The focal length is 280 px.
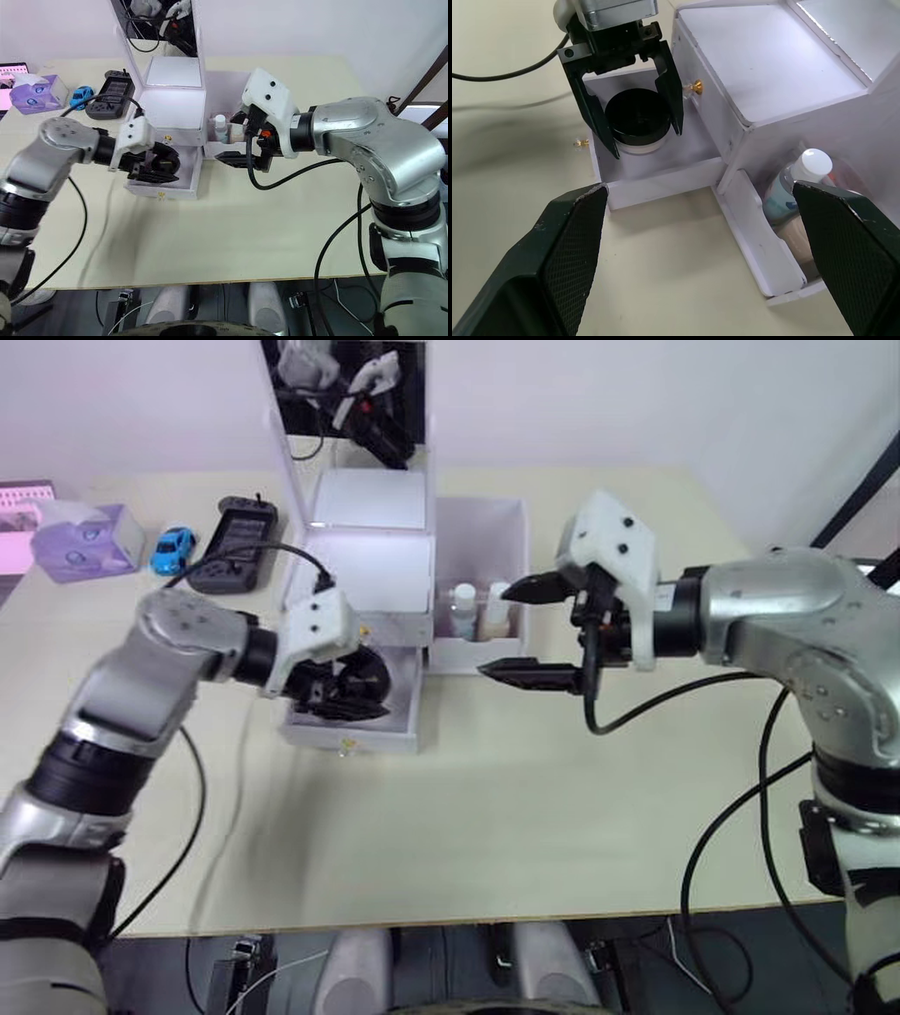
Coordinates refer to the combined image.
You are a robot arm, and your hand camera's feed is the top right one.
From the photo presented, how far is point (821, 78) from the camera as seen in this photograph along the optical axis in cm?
24.1

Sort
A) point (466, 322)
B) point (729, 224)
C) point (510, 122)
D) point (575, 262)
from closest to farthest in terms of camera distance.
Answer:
point (466, 322) < point (575, 262) < point (729, 224) < point (510, 122)

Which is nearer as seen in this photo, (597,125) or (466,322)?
(466,322)

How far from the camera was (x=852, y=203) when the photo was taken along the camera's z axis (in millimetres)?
74

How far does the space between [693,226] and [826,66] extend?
19.7 cm

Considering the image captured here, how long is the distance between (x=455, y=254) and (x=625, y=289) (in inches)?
6.18

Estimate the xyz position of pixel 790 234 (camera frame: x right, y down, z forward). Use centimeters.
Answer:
(9.3, 5.7, 22.6)

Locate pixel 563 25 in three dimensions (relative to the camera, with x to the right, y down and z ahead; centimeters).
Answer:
(-8.9, -10.8, 21.1)

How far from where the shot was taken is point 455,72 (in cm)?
35.4

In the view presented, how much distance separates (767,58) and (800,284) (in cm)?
19.1

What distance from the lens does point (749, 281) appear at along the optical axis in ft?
0.859

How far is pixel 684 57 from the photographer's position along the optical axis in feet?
0.903

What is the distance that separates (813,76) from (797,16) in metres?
0.098

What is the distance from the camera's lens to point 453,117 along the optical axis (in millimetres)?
320

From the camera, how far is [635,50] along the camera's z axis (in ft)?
0.741

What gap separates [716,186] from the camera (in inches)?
11.61

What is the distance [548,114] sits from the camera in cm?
33.6

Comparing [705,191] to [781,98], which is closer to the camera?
[781,98]

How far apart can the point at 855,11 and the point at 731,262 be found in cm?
30.7

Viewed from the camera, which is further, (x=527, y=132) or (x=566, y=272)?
(x=527, y=132)

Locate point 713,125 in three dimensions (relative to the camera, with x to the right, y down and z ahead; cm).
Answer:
(3.3, -3.6, 25.2)

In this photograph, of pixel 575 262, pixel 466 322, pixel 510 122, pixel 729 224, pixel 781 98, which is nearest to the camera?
pixel 466 322

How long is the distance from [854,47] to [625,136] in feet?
0.776
